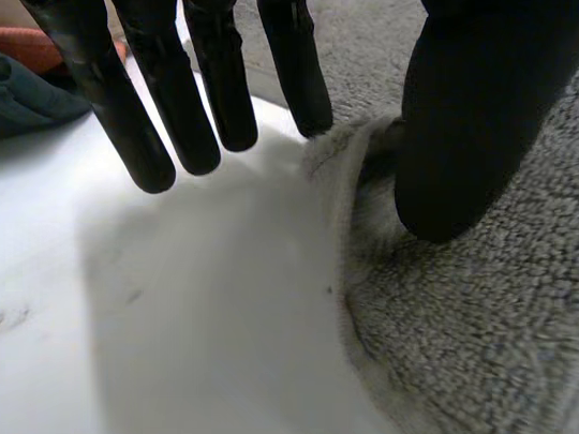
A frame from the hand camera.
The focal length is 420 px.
From the viewpoint of this photo, pixel (1, 237) is 173 mm away.
From where the picture was taken, pixel (18, 241) is about 168 mm away.
Between pixel (59, 415) and pixel (0, 225), the one that comes first in depth is pixel (59, 415).
Behind pixel (74, 363), at a greater camera distance, sits pixel (1, 248), by 46 mm.
Relative to the camera, pixel (14, 344) sits at a depth of 128 mm.
